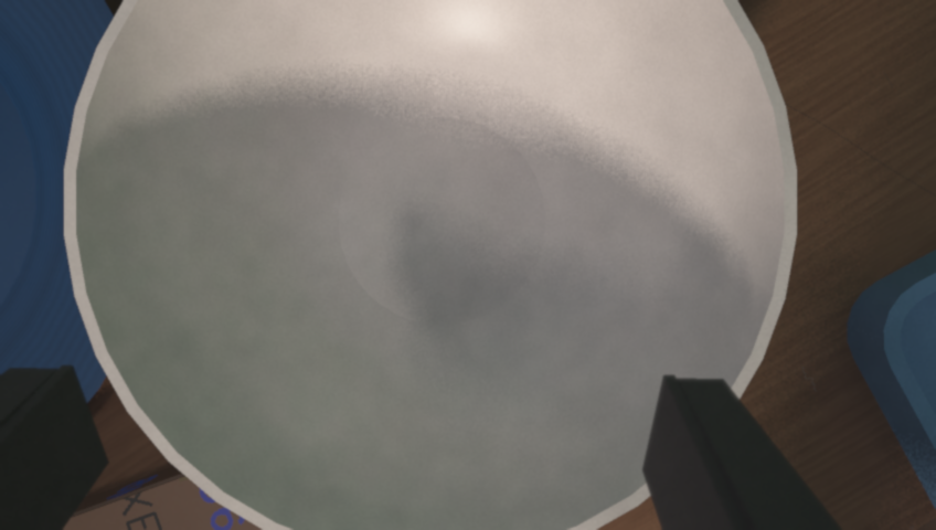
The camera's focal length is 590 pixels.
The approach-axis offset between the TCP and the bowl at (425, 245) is 12 centimeters.
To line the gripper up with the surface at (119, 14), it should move 7 centimeters to the left and 4 centimeters up.
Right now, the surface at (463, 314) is 12 centimeters from the gripper tips.
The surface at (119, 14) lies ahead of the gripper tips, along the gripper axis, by 9 centimeters.
